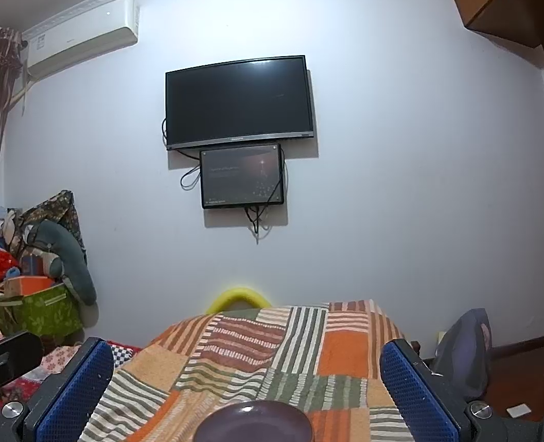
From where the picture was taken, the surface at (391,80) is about one hundred fifty-two centimetres away.
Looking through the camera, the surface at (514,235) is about one hundred forty-nine centimetres away.
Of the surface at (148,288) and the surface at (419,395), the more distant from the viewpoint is the surface at (148,288).
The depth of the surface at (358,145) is one hundred fifty-four centimetres.
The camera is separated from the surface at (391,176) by one hundred fifty-three centimetres.
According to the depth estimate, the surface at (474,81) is one hundred forty-eight centimetres from the camera.
